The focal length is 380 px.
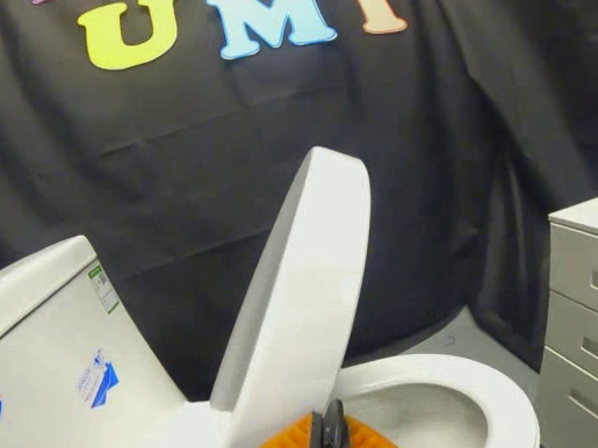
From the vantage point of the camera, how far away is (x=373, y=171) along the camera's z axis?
1054 mm

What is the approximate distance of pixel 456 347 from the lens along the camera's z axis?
40.07 inches

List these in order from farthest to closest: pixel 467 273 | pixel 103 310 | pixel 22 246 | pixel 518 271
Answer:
pixel 467 273, pixel 518 271, pixel 22 246, pixel 103 310

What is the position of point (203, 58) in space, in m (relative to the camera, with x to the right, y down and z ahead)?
(-0.276, -0.538, 0.958)

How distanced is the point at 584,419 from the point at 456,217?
845 mm

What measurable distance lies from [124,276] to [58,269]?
2.248 feet

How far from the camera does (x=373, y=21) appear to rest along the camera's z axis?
1.043m

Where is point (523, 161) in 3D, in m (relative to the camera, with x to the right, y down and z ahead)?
(0.611, -0.213, 0.912)

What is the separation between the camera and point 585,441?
0.364 meters

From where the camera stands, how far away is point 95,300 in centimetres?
35.5

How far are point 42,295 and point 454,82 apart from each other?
1.198m

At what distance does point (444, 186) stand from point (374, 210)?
25.6 cm

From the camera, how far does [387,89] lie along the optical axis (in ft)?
3.452

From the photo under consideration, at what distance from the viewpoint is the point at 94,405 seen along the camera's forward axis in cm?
26.4

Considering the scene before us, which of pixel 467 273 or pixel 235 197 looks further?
pixel 467 273

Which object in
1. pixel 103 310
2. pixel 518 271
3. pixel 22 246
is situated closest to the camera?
pixel 103 310

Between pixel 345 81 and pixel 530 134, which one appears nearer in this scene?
pixel 530 134

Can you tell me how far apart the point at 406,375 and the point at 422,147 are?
0.865 m

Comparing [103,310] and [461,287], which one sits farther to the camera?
[461,287]

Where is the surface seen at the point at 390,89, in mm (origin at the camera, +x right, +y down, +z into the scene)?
(263, -467, 1055)

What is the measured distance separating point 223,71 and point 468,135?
0.753 metres

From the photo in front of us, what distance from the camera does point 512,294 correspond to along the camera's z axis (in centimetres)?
101.3

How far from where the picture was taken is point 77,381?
26.0cm
